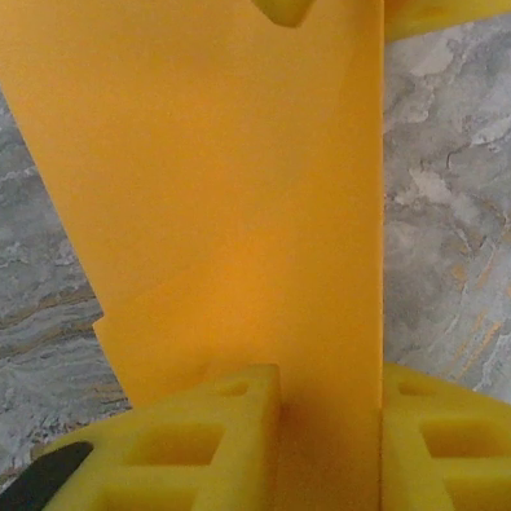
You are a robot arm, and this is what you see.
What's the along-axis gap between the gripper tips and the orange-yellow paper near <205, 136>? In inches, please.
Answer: 1.5 in
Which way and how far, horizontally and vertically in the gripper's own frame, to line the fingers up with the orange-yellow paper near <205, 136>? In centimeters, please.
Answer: left 2.6 cm and up 3.6 cm
